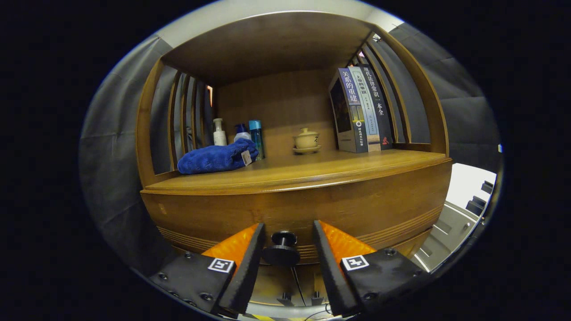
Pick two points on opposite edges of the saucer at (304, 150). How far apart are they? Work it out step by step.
Real size ≈ 7.5 cm
Opposite edges: (294, 151), (319, 148)
Apparent size = √((319 − 294)² + (151 − 148)²) = 25 px
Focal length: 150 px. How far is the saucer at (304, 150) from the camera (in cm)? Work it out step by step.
Distance = focal length × real size ÷ apparent size = 150 × 7.5 ÷ 25 = 45.0 cm
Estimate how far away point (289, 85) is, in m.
0.47
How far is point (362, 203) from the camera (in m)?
0.14
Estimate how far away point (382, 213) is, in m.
0.14
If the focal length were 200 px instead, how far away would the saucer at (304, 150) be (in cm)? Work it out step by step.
Distance = focal length × real size ÷ apparent size = 200 × 7.5 ÷ 25 = 60.0 cm
